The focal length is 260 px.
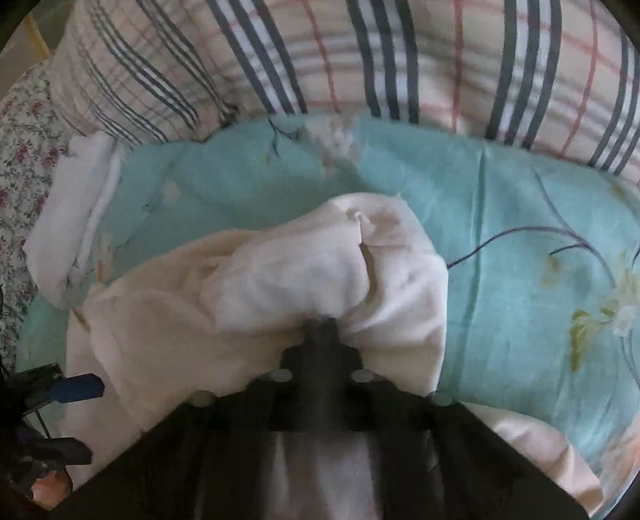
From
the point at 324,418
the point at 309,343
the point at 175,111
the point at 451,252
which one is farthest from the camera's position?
the point at 175,111

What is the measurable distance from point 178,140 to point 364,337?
0.332 metres

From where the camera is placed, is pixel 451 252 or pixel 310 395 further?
pixel 451 252

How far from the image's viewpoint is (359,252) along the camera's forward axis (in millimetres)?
119

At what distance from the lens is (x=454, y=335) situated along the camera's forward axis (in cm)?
12.3

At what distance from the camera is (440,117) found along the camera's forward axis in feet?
0.437

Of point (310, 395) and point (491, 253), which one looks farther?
point (491, 253)

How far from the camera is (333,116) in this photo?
166 millimetres

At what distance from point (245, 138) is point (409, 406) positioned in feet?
0.785

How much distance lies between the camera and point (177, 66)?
158 millimetres

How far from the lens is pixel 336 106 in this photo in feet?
0.518

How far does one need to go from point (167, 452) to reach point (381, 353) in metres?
0.100

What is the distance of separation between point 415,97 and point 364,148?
50 millimetres

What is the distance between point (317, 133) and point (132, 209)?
0.943 feet

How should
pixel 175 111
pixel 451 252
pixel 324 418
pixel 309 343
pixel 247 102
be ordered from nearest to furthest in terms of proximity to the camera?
pixel 324 418, pixel 309 343, pixel 451 252, pixel 247 102, pixel 175 111

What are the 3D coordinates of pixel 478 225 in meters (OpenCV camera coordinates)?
(0.090, -0.020, 0.124)

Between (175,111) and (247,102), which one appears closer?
(247,102)

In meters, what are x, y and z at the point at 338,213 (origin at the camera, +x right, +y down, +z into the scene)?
(0.009, -0.023, 0.125)

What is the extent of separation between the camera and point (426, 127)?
14.2cm

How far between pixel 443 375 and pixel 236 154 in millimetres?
242

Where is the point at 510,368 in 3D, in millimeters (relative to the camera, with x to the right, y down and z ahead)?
(108, 62, 104)

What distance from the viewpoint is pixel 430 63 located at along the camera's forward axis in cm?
10.2

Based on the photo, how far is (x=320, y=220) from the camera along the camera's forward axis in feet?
0.400
